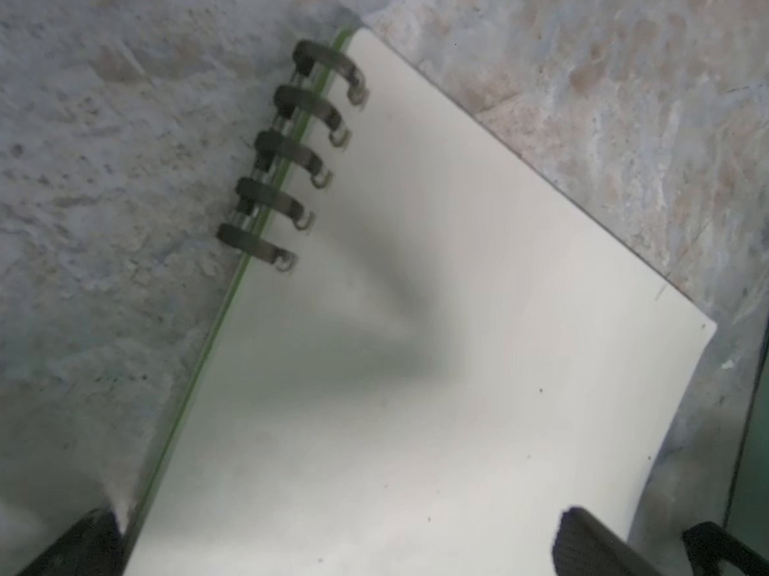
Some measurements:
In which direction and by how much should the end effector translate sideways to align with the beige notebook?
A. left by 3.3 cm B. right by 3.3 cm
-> B
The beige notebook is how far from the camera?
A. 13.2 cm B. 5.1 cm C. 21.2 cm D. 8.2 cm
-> A
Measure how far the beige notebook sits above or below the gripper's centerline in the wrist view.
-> up by 0.4 cm
